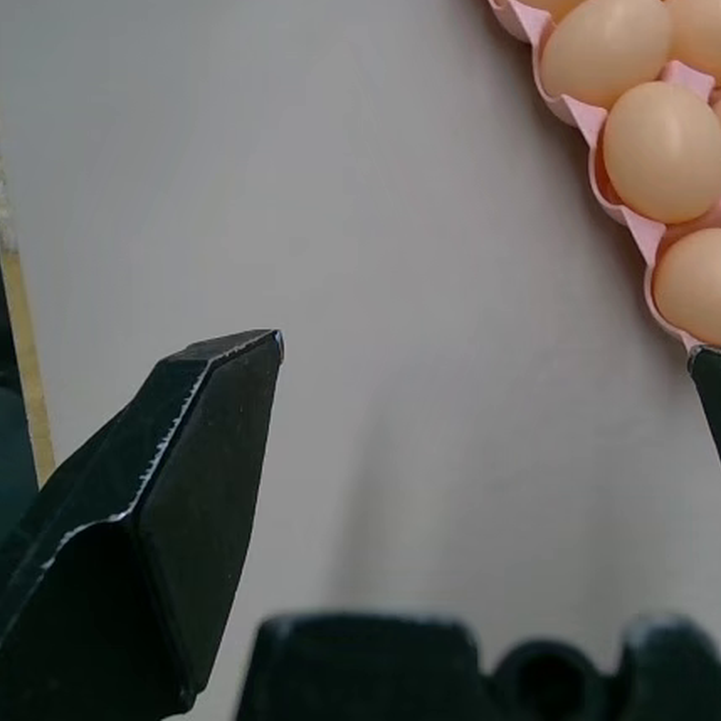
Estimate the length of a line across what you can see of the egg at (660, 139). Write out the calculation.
True span ≈ 4.7 cm
Opposite edges: (642, 84), (687, 218)
Apparent span = √((687 − 642)² + (218 − 84)²) = 141 px
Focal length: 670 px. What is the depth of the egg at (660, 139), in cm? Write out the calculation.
Depth = focal length × true span / apparent span = 670 × 4.7 / 141 = 22.3 cm
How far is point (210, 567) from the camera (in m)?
0.071
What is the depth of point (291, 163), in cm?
24.4
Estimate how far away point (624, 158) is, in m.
0.220
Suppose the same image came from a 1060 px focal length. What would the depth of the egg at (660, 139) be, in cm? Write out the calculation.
Depth = focal length × true span / apparent span = 1060 × 4.7 / 141 = 35.3 cm
